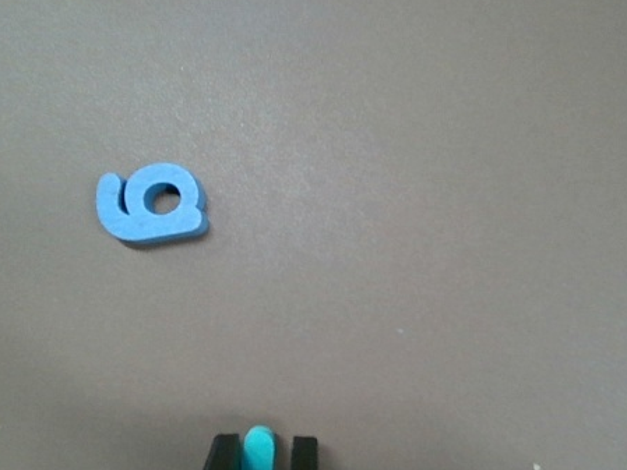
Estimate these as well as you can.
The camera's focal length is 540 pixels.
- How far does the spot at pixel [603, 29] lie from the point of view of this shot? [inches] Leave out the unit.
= 7.5
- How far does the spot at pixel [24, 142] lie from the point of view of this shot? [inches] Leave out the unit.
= 7.2
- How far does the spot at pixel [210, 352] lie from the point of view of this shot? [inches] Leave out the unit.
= 6.8
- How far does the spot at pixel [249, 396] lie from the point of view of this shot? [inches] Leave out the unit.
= 6.7
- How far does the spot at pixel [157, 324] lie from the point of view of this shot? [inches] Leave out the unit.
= 6.8
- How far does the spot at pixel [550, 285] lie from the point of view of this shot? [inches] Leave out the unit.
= 6.9
